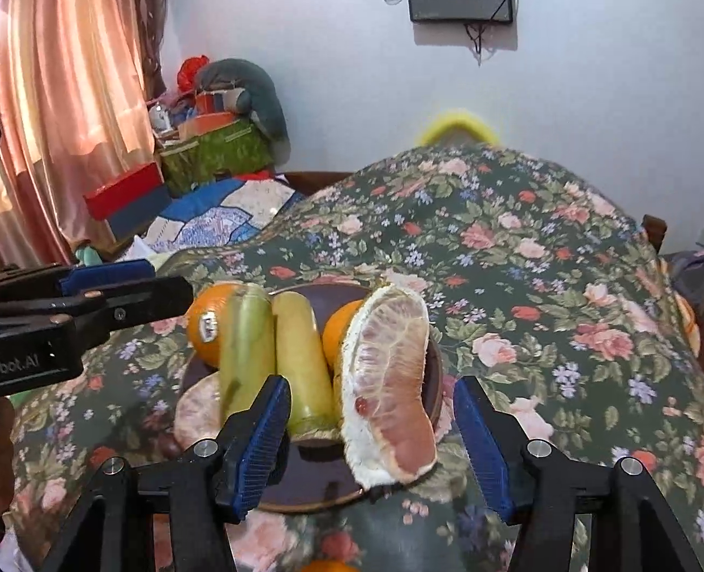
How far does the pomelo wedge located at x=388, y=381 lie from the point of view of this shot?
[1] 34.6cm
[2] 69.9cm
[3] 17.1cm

3

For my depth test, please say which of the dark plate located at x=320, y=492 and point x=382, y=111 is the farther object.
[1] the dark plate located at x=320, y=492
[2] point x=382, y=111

2

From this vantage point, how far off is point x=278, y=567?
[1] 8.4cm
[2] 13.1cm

2

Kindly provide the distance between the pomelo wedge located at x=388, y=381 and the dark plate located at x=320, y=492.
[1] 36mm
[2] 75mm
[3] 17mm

2

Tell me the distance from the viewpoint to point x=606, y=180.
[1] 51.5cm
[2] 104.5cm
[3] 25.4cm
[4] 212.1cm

2

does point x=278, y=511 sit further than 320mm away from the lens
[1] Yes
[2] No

2

